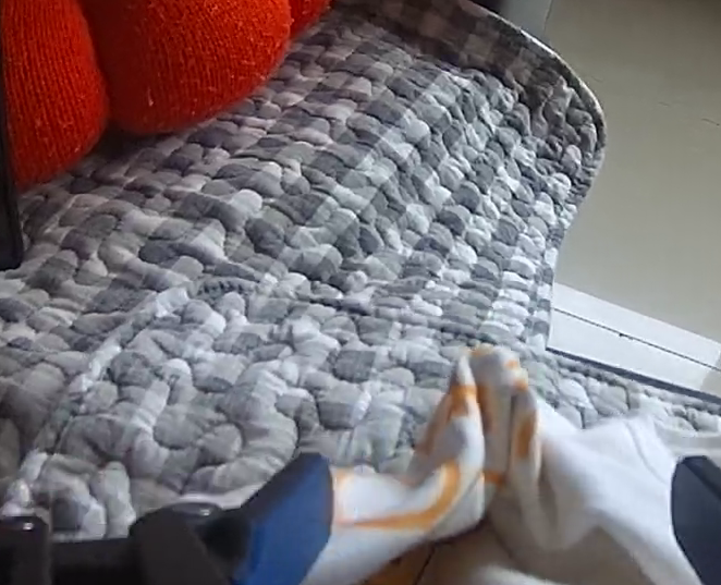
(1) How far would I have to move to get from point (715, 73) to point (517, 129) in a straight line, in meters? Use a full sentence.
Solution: The direct distance between point (715, 73) and point (517, 129) works out to 1.119 meters.
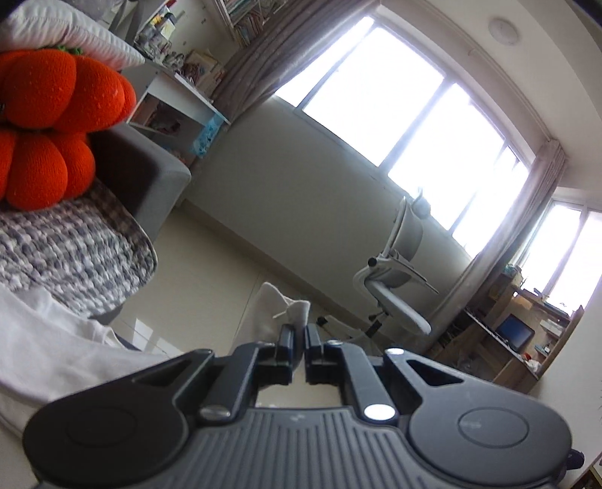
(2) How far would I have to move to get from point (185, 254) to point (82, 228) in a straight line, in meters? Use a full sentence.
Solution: The direct distance between point (185, 254) and point (82, 228) works out to 1.131 meters.
